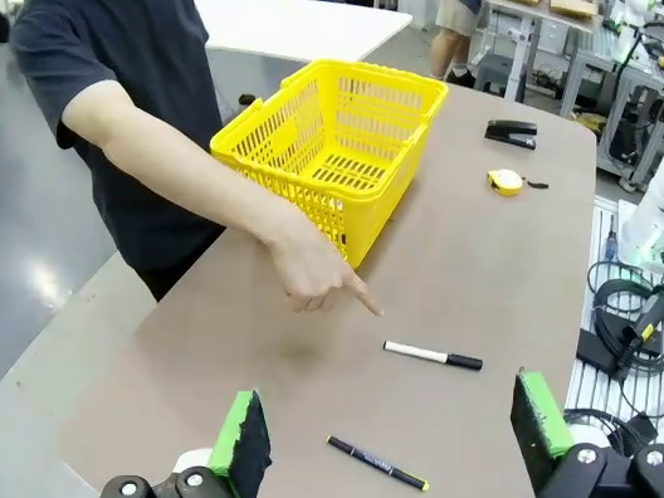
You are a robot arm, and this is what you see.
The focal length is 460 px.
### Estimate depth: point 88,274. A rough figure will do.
1833mm.

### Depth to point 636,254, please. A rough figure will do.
891mm.

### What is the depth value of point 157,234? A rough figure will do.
797mm.

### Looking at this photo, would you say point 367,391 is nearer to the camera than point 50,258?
Yes.

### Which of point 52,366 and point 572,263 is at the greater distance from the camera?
Point 52,366.

